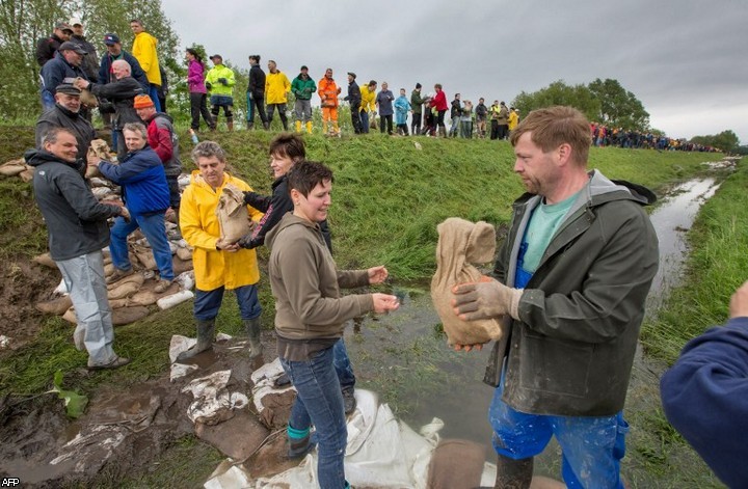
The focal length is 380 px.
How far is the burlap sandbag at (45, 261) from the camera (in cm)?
503.1
